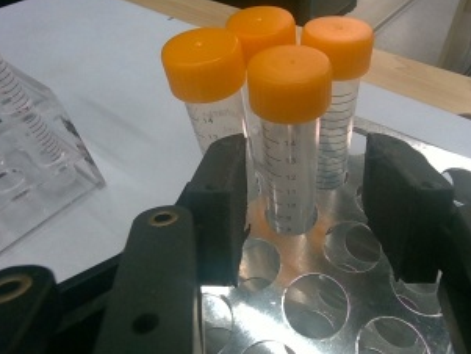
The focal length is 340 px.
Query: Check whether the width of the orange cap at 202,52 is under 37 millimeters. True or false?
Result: true
